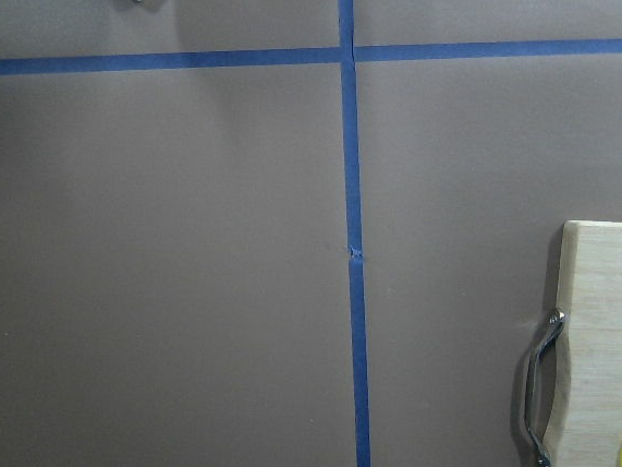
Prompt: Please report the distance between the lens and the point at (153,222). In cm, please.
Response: 34.3

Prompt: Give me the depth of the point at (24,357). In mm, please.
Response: 345

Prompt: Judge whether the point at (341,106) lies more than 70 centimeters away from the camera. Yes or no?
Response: No.

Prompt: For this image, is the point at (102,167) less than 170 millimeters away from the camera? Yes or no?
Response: No.

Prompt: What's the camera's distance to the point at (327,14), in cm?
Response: 33.9

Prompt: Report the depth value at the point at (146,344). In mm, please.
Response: 351

